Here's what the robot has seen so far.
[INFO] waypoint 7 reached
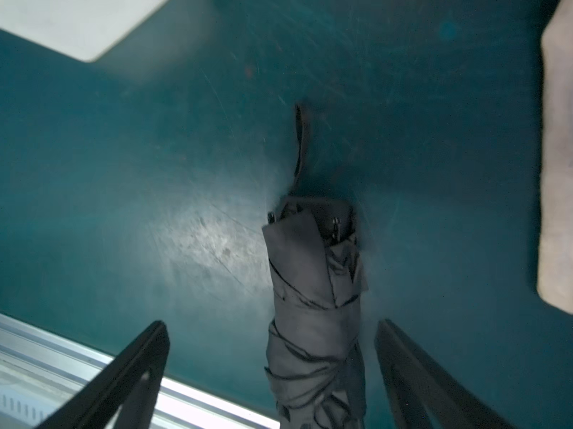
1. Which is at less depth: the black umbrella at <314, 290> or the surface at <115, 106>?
black umbrella at <314, 290>
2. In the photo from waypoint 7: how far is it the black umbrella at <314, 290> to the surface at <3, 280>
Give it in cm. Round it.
36
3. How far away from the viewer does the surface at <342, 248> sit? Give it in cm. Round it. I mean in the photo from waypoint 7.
16
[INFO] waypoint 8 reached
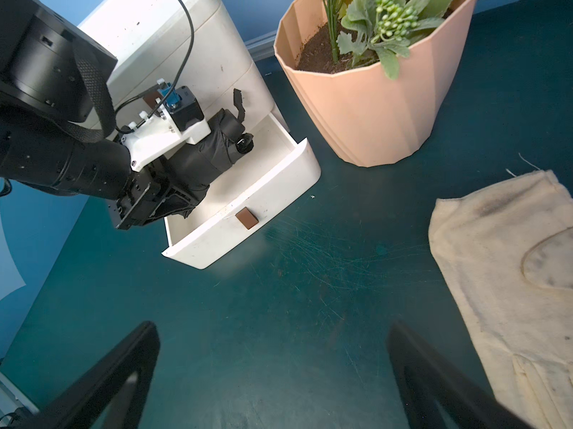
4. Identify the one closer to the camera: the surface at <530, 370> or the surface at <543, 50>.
surface at <530, 370>
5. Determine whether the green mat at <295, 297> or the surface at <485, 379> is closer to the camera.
surface at <485, 379>
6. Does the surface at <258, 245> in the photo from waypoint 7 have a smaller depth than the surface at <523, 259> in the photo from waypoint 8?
Yes
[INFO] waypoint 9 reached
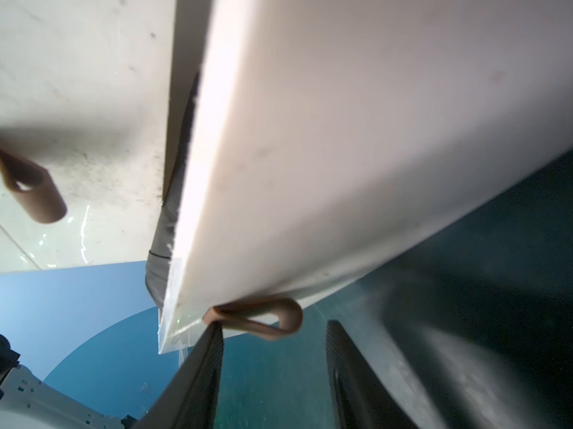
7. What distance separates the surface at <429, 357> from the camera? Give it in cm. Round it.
8
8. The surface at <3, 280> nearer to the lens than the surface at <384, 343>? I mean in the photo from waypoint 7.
No
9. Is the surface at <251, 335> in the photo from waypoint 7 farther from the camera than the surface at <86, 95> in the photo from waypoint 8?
Yes
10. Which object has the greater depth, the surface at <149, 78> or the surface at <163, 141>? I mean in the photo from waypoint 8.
surface at <149, 78>
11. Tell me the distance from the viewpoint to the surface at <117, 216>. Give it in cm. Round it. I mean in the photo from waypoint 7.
22
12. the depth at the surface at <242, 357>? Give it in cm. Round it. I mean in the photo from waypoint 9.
23
